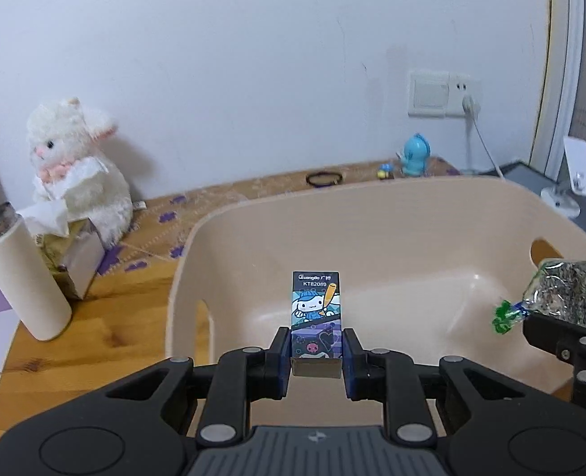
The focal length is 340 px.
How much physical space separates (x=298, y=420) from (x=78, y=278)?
30.8 cm

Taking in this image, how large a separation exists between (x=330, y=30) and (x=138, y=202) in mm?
426

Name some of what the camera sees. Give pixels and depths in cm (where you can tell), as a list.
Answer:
- blue figurine (415, 153): 52.6 cm
- beige plastic basin (272, 214): 26.4 cm
- white plush rabbit (79, 169): 37.6 cm
- cream thermos (21, 277)
- small cartoon-printed box (315, 317): 14.4 cm
- wooden table (93, 335): 30.4 cm

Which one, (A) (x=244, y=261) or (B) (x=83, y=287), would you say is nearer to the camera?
(A) (x=244, y=261)

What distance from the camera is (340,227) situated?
0.281 metres

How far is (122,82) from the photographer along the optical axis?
0.431 meters

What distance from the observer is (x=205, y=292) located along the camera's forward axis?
0.230 meters

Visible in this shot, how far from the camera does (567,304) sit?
0.131m

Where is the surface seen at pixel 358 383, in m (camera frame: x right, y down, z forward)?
(0.020, 0.044, 0.093)

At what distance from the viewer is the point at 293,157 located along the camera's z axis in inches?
22.70

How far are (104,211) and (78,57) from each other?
256mm

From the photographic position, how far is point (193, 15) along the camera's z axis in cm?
40.3

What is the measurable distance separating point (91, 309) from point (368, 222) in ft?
1.060

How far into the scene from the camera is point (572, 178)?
1.437 ft

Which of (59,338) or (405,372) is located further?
(59,338)

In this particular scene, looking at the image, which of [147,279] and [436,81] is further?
[436,81]

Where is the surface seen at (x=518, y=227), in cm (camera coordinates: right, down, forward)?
(21.4, -1.3, 26.7)

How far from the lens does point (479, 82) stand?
0.551m
